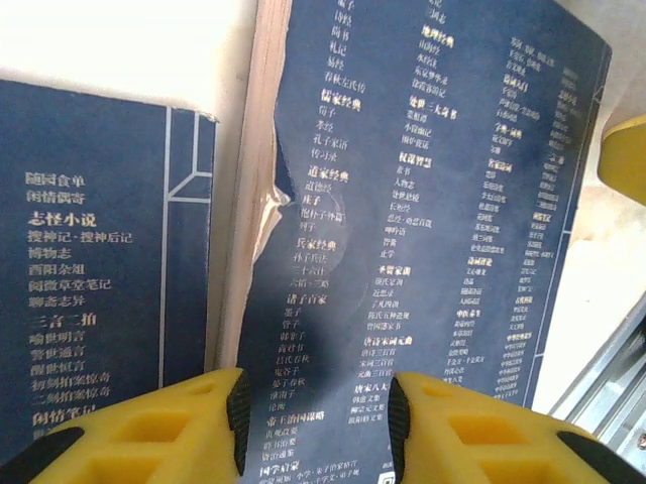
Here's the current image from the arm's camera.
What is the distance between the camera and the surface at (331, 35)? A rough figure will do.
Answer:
0.09 m.
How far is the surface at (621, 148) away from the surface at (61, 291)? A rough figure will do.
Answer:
0.15 m.
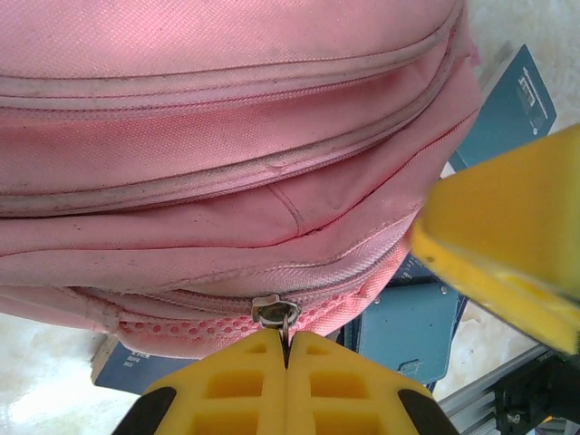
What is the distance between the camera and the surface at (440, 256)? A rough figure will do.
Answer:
0.12 m.
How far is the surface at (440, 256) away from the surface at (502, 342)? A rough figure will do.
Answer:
0.33 m.
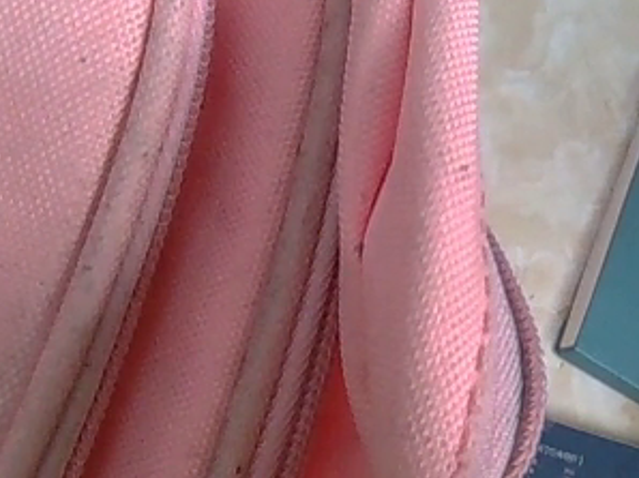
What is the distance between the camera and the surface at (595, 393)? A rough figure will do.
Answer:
0.34 m.
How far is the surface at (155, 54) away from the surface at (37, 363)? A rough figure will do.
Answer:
0.04 m.
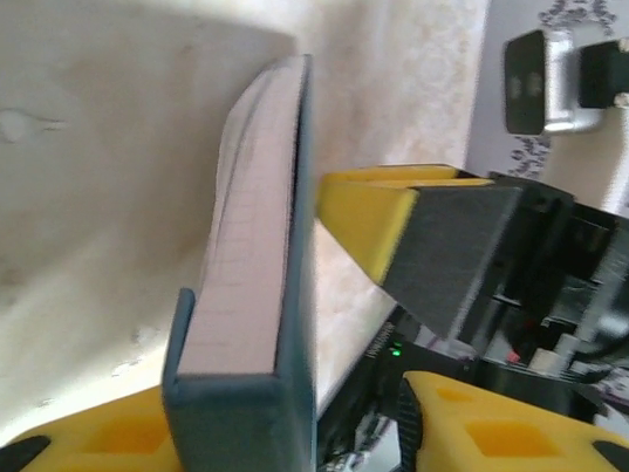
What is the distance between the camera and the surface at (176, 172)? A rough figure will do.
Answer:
0.14 m.
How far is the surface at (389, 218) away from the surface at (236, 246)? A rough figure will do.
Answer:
0.10 m.
